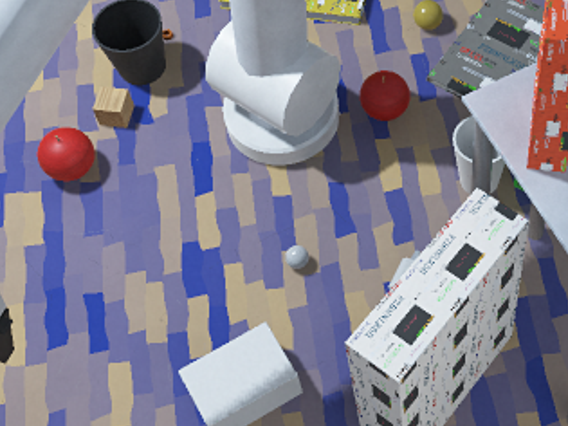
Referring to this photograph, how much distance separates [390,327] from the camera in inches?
36.77

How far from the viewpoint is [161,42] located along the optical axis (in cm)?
138.2

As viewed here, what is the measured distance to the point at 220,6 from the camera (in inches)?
58.21

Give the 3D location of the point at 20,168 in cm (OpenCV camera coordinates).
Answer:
(-31.6, -5.5, 138.6)

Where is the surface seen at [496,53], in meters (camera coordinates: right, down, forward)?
(0.273, -0.206, 1.378)

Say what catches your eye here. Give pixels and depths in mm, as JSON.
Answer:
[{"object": "book", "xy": [491, 44], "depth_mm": 1386}, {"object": "box", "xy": [561, 56], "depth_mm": 799}, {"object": "block", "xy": [114, 107], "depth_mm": 1372}]

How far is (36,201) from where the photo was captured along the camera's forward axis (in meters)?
1.36

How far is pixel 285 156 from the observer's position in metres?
1.32

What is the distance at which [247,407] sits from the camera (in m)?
1.15

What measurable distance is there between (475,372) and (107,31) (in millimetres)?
633

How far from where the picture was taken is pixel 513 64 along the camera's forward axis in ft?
4.48

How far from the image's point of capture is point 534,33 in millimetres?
1386
